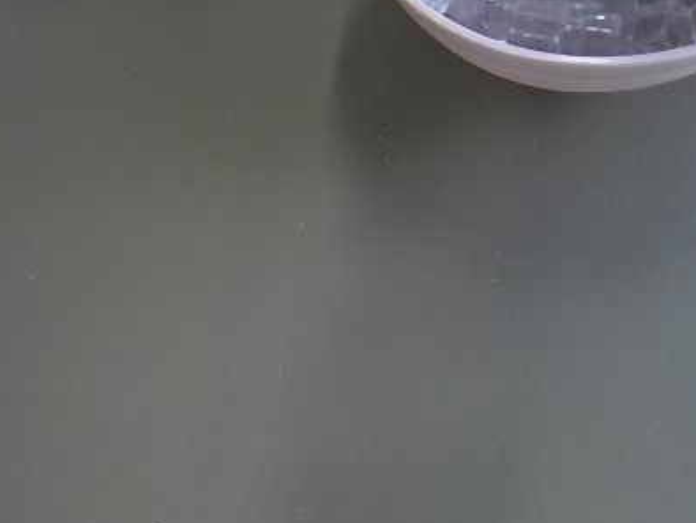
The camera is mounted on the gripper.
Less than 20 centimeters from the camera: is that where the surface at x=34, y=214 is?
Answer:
nope
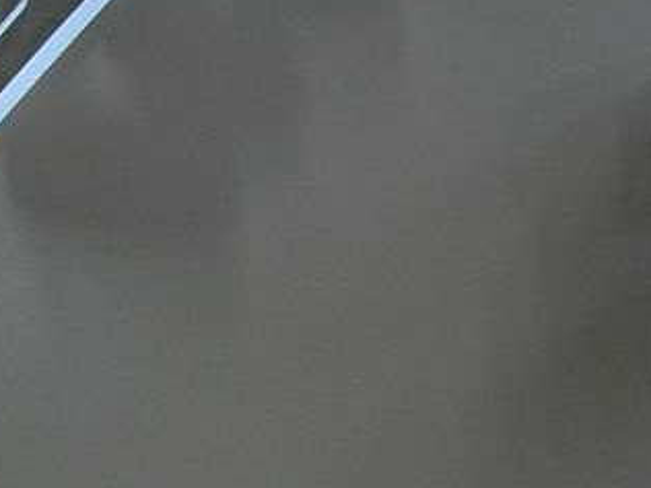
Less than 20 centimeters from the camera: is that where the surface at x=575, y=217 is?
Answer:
nope
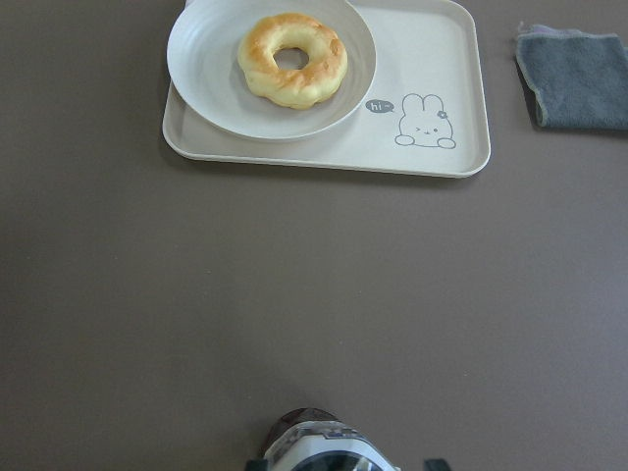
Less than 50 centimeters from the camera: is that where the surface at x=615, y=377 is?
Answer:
yep
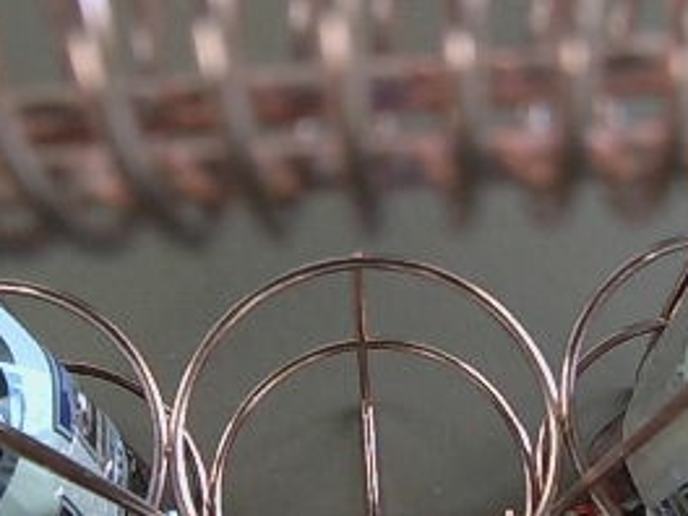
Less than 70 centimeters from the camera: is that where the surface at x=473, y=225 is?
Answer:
yep
